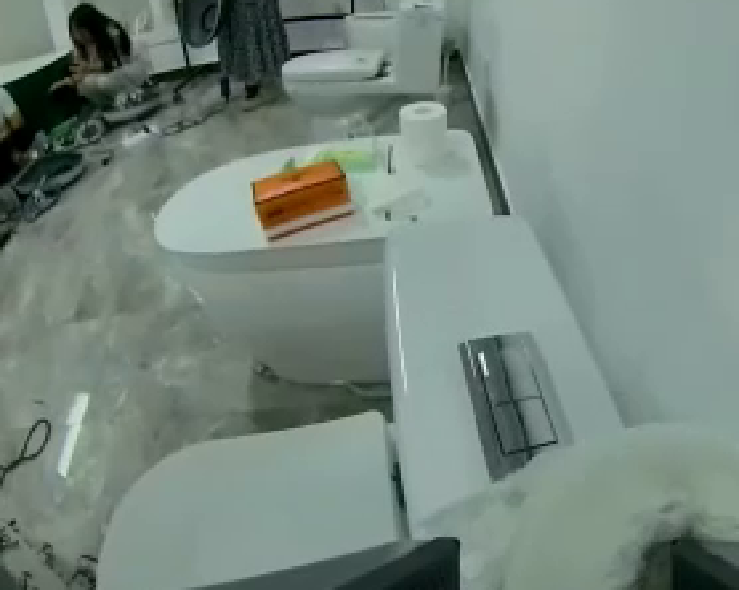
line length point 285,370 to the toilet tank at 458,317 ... 77 cm
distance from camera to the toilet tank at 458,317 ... 25 cm
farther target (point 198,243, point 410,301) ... Point 198,243
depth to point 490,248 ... 29 cm
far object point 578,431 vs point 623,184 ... Point 623,184
